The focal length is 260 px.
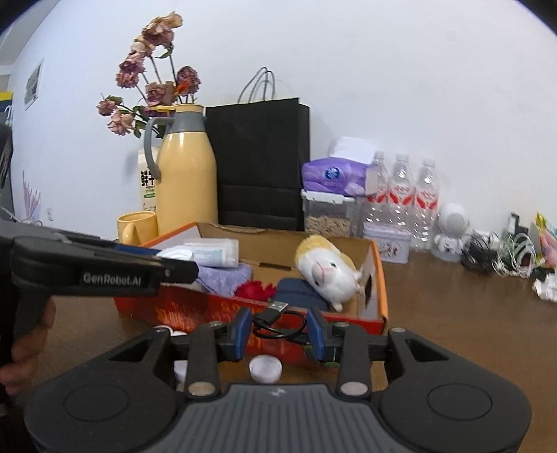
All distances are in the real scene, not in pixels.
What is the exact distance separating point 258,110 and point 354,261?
384 mm

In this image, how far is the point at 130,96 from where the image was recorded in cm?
72.1

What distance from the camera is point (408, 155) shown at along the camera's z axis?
20.26 inches

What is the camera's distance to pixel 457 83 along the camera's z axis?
0.42 meters

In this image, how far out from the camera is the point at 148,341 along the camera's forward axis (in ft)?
0.26

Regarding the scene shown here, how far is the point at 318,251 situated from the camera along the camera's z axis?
0.32m

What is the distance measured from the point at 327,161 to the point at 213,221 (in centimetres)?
26.8

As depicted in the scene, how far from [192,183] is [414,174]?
0.49 meters

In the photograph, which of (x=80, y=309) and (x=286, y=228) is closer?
(x=80, y=309)

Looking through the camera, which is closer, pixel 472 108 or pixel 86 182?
pixel 472 108

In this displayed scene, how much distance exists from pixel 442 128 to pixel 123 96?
107.0cm

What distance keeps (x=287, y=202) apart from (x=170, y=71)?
2.004ft

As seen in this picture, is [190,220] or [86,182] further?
[86,182]

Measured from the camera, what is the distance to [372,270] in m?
0.33

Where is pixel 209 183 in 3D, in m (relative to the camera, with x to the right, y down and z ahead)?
(-0.145, -0.140, 0.509)

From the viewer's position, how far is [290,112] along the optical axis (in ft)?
1.59

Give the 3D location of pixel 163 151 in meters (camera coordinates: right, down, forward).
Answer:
(-0.234, -0.202, 0.457)

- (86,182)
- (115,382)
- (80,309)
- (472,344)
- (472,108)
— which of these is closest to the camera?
(115,382)

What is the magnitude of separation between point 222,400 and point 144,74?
100.8 centimetres

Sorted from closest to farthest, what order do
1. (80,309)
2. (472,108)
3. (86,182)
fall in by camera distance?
(80,309) < (472,108) < (86,182)

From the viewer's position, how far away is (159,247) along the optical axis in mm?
379

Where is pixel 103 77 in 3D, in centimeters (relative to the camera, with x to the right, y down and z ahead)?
(-76.1, -75.4, 72.9)

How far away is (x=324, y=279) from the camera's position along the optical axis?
28.0cm
